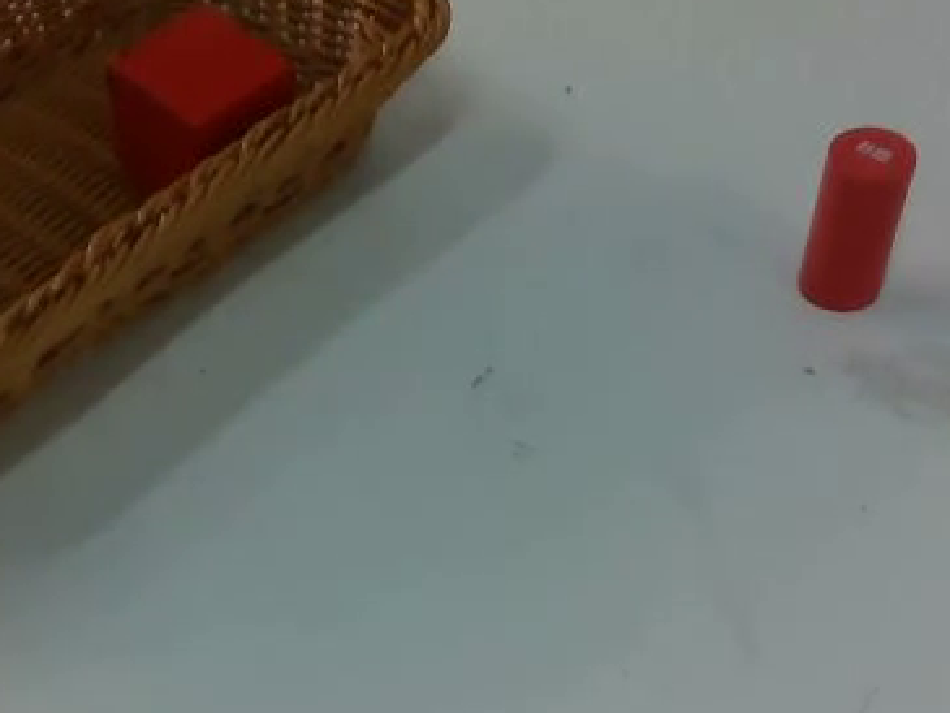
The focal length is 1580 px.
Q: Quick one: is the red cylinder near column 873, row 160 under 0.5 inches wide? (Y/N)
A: N
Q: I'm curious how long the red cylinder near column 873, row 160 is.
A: around 2.5 inches
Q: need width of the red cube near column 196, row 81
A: around 2.6 inches
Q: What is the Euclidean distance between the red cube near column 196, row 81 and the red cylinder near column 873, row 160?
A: around 9.3 inches
